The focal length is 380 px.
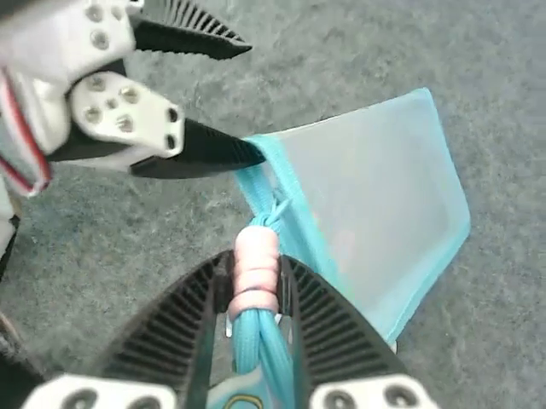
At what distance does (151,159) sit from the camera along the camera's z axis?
14.6 centimetres

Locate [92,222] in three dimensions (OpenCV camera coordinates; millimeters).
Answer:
(-136, 13, 278)

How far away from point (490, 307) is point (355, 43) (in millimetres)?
257

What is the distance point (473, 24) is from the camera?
36.7 centimetres

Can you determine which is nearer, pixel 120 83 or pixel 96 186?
pixel 120 83

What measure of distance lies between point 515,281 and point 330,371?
32.4 cm

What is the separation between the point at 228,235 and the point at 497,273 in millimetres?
237

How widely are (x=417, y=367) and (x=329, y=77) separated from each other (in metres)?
0.251

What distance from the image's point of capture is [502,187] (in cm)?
34.9

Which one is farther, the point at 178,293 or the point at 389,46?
the point at 389,46

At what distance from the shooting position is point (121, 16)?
12.3 centimetres

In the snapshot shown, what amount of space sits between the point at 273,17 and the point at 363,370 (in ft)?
1.001

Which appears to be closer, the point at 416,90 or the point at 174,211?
the point at 174,211

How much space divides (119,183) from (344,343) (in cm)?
23.9

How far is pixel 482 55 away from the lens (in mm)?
364

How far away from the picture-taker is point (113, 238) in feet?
0.918

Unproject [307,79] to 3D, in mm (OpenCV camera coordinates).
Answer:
(22, -104, 321)

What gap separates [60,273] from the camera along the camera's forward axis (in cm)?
27.1

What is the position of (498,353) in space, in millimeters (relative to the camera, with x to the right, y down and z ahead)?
(186, 127, 330)

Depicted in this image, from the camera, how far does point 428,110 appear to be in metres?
0.341

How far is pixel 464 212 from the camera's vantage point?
338 mm

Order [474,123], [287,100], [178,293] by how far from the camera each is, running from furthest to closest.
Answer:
1. [474,123]
2. [287,100]
3. [178,293]

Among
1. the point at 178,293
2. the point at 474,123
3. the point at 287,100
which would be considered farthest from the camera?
the point at 474,123
